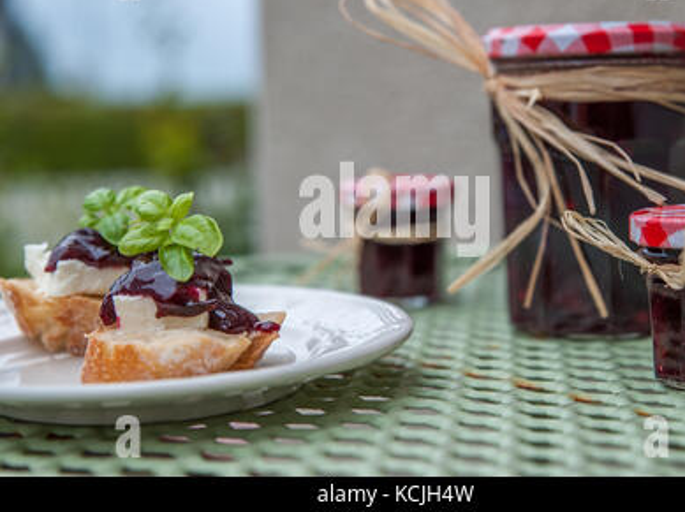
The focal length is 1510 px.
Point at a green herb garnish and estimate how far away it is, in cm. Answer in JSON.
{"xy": [154, 226], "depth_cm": 46.3}
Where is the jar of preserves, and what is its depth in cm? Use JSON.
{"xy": [611, 194], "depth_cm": 52.2}
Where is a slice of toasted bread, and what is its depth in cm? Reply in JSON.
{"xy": [171, 352], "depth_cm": 44.3}
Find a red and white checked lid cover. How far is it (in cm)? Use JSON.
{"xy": [596, 39], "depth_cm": 51.3}
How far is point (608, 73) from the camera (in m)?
0.515
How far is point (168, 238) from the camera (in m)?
0.462
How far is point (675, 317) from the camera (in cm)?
45.6
